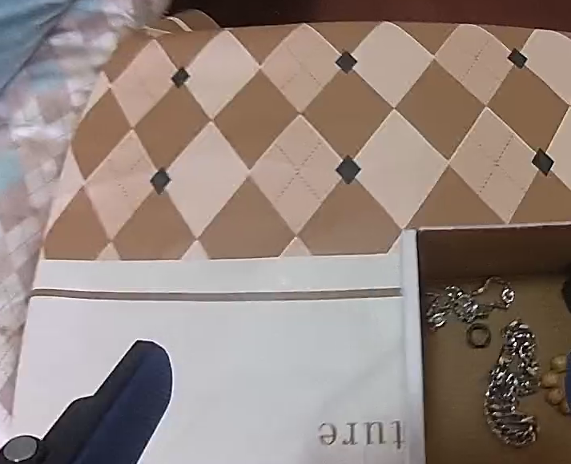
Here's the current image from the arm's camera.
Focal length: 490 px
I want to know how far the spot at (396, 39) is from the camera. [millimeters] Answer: I'd say 322 millimeters.
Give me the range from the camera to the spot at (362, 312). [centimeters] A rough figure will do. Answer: Depth: 26 centimeters.
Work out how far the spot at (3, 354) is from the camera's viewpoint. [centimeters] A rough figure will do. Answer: Roughly 29 centimeters.
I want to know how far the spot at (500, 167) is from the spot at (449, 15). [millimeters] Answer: They're about 771 millimeters apart.
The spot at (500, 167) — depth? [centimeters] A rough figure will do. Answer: Somewhere near 27 centimeters.
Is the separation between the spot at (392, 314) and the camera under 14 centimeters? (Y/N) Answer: N
